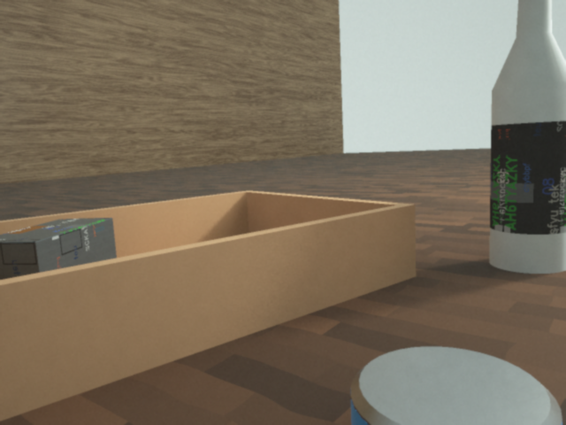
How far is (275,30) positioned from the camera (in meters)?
4.420

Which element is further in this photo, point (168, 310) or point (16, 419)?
point (168, 310)

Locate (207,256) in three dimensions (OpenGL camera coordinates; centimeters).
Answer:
(-5.3, -3.1, -32.7)

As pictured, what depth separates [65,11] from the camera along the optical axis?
2.858m

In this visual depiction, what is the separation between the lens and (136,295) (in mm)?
297

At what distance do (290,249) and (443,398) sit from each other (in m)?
0.197

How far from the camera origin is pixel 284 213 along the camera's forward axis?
0.622 meters

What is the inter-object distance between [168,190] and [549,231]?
1.358 metres

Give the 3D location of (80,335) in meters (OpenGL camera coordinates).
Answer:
(-0.121, -0.073, -0.278)

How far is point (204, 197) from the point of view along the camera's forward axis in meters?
0.646

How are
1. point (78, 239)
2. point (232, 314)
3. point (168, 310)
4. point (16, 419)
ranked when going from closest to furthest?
1. point (16, 419)
2. point (168, 310)
3. point (232, 314)
4. point (78, 239)

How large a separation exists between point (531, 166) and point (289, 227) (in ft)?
0.846

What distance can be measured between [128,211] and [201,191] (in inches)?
38.09

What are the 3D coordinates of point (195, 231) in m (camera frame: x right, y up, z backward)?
(-0.121, -0.026, -0.641)

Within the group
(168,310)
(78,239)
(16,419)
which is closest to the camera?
(16,419)

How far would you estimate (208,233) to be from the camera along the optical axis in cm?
65.4

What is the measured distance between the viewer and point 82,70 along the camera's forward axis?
296.0 centimetres

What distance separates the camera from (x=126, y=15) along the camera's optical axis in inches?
125.41

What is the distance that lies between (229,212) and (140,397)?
0.415m

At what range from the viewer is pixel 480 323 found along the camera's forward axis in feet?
1.158

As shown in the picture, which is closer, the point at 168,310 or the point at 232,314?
the point at 168,310

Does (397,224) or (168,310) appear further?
(397,224)

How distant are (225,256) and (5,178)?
9.101 ft
